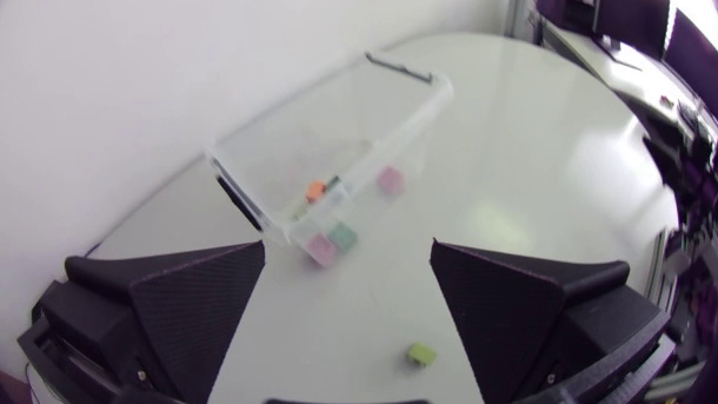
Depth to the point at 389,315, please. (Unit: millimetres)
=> 331 millimetres
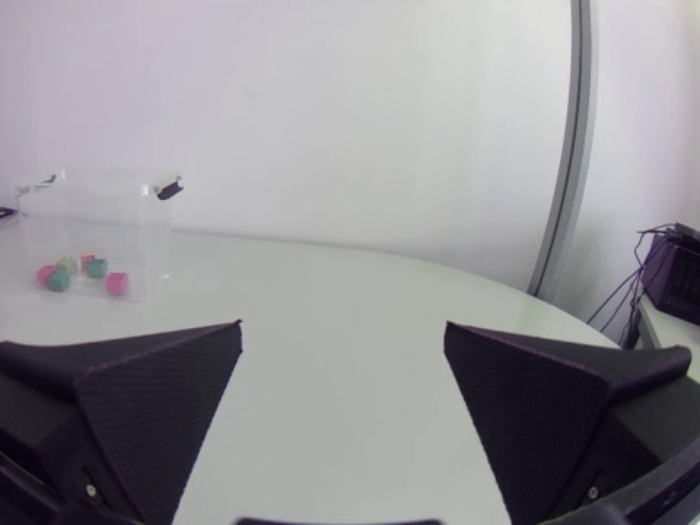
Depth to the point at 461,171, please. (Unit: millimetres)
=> 793 millimetres
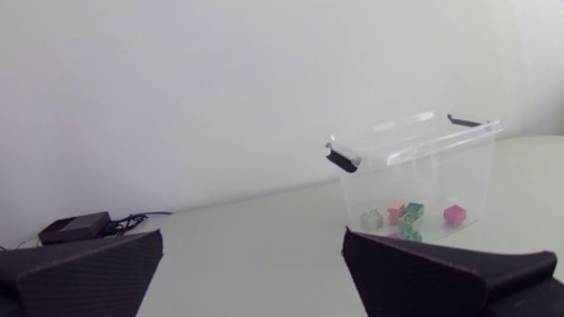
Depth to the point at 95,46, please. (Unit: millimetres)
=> 652 millimetres
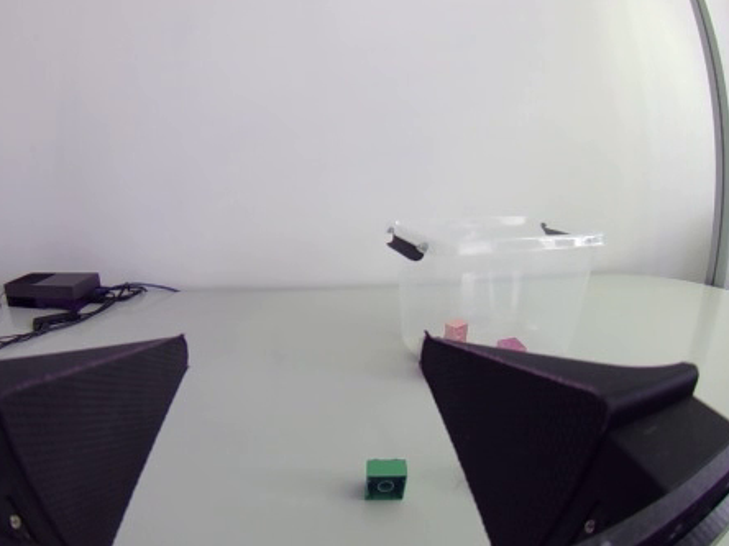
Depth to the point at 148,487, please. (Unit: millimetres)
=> 242 millimetres
